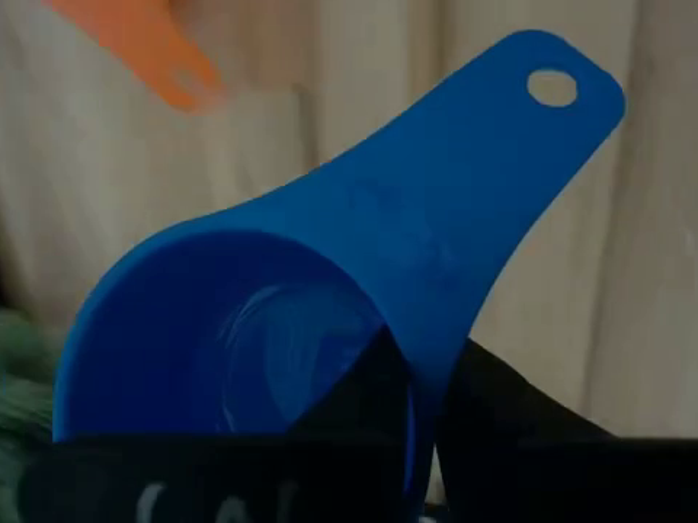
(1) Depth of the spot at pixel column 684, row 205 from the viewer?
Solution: around 19.7 centimeters
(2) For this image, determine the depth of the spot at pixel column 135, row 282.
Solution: around 10.5 centimeters
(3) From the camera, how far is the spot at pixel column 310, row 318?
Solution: around 12.6 centimeters
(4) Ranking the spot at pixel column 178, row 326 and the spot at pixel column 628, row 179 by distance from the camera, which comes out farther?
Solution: the spot at pixel column 628, row 179
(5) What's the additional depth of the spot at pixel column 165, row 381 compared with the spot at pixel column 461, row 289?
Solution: around 2.5 centimeters
